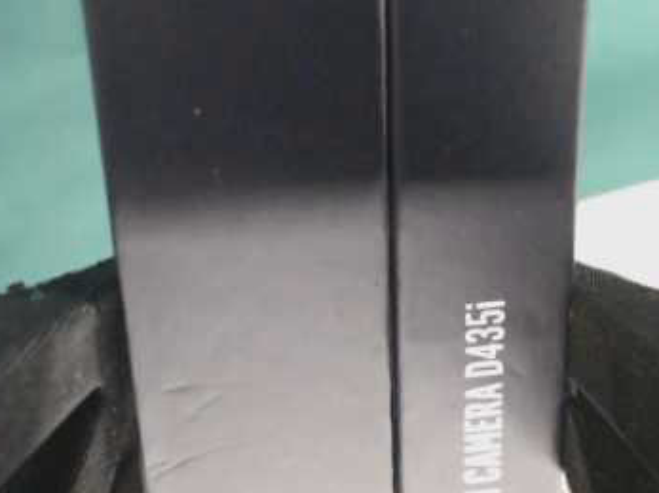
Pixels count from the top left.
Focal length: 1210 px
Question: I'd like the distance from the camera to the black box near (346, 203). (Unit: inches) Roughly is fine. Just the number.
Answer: 5

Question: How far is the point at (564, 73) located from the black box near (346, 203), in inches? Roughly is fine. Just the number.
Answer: 1

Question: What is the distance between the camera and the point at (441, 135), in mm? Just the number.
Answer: 128

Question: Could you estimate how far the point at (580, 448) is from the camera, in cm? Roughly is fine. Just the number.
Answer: 14

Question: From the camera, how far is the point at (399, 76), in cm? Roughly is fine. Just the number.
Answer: 12

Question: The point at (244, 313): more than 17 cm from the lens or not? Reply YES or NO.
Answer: NO

